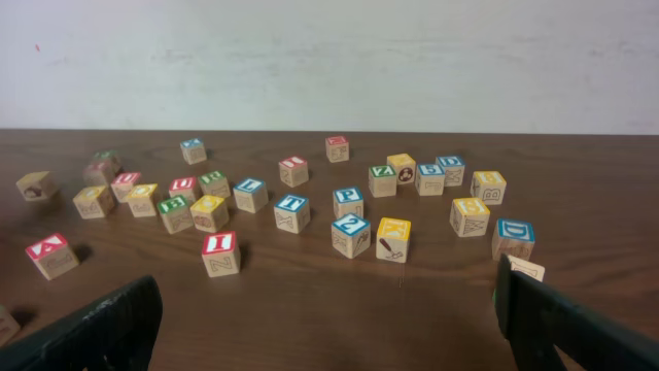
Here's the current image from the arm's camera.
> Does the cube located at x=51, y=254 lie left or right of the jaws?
Easy: left.
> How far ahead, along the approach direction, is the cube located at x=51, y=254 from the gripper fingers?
I'd say 0.198 m.
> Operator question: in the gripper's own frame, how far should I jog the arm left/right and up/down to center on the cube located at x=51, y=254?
It's 0.276 m to the left and 0.130 m down in the gripper's frame.
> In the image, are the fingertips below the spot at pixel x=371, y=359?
No.
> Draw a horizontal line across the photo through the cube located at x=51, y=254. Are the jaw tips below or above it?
The jaw tips appear below the cube located at x=51, y=254 in the photo.
